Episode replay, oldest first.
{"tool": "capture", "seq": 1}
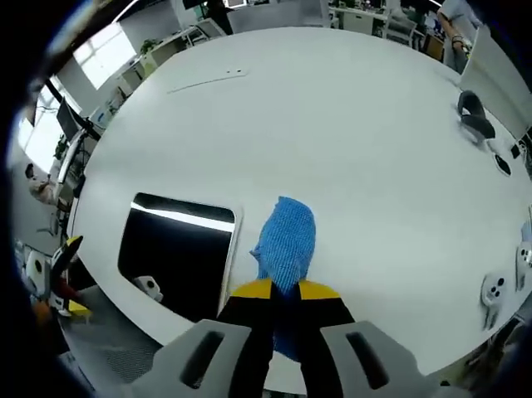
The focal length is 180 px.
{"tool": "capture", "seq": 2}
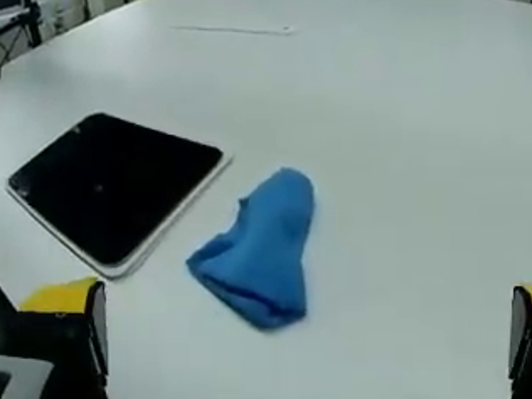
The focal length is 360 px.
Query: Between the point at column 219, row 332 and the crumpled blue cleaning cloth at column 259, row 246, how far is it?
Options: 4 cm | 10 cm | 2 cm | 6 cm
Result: 6 cm
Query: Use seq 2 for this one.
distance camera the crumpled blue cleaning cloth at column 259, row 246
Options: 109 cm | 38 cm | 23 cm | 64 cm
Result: 23 cm
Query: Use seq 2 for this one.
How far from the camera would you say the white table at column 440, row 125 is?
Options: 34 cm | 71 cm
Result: 34 cm
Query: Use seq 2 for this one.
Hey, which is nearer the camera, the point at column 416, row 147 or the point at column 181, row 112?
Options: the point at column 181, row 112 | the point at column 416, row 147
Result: the point at column 416, row 147
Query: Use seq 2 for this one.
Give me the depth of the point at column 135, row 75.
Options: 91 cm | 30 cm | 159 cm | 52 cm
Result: 52 cm
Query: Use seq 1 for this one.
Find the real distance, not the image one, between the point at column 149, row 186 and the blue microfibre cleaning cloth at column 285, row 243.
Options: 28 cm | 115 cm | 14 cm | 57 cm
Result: 28 cm
